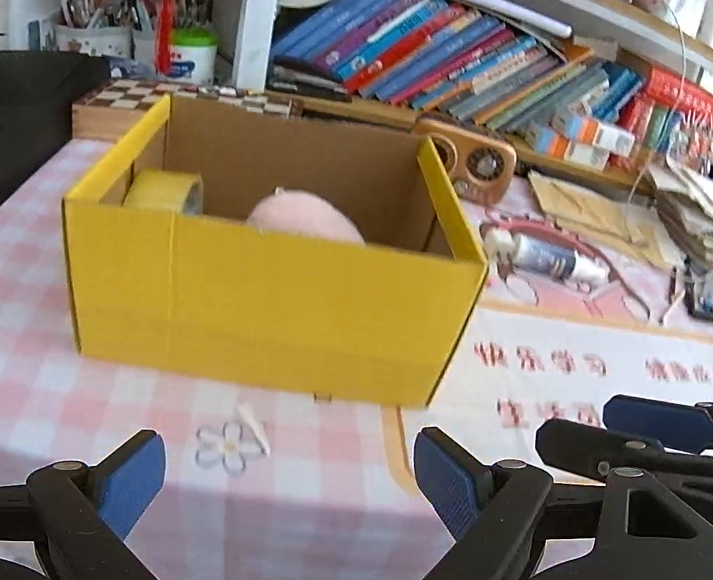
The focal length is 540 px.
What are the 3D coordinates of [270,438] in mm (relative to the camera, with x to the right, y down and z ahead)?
(-50, 89, 310)

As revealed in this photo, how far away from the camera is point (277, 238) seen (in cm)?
27.4

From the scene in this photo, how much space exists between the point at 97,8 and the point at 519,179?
77.9 centimetres

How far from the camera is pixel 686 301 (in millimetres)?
613

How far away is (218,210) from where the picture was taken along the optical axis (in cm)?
49.4

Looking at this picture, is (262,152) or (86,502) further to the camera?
(262,152)

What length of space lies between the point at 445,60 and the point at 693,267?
50.3cm

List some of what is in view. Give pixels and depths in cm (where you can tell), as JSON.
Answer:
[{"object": "yellow tape roll", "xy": [166, 191], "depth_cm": 36.1}, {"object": "chessboard", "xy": [129, 96], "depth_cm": 61.0}, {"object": "pink plush toy", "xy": [305, 220]}, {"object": "yellow cardboard box", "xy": [270, 302], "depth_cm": 29.9}]

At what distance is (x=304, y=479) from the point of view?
0.291 metres

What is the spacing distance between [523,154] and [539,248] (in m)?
0.329

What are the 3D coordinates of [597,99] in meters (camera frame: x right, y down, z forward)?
(0.428, -0.331, 0.831)

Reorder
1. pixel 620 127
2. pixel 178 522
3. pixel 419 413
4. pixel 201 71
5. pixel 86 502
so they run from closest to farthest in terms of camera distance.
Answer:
pixel 86 502
pixel 178 522
pixel 419 413
pixel 201 71
pixel 620 127

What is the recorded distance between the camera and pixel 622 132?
0.807m

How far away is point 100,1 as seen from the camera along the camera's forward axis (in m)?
0.786

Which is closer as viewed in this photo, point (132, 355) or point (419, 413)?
point (132, 355)

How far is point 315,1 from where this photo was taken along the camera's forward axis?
0.688 meters

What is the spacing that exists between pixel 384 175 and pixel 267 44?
351 mm

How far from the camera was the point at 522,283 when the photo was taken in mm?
534
